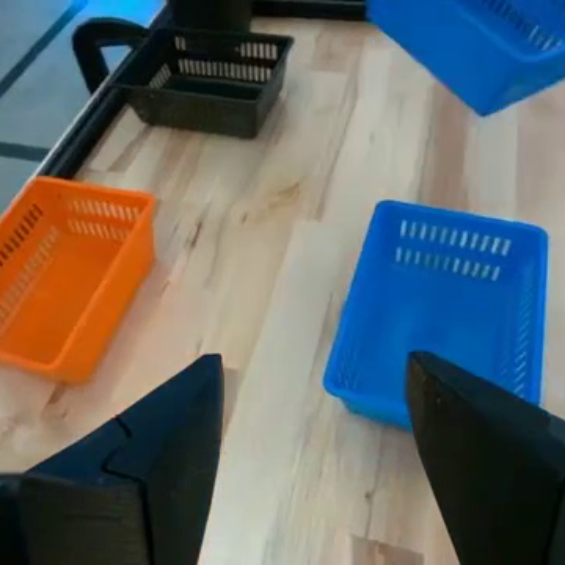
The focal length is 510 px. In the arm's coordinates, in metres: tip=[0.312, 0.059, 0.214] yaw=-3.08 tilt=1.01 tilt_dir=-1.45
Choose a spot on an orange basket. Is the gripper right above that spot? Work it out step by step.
Orange basket: pixel (30, 306)
Where the gripper would land: (319, 564)
Error right in the image ≈ -0.217 m
Error up in the image ≈ 0.182 m
Image right, in the arm's axes = (cos(yaw), sin(yaw)) = (cos(-3.08), sin(-3.08)) = (-0.998, -0.062)
Image up, in the arm's axes = (-sin(yaw), cos(yaw)) = (0.062, -0.998)
Move = error right * image right + error up * image up = -0.217 * (-0.998, -0.062) + 0.182 * (0.062, -0.998) = (0.228, -0.168) m
New position = tip + move = (0.312, 0.059) + (0.228, -0.168) = (0.540, -0.109) m
Length of the move = sqrt(0.228^2 + (-0.168)^2) = 0.283 m
Lined up (within 0.02 m)? 0.283 >= 0.02, so no
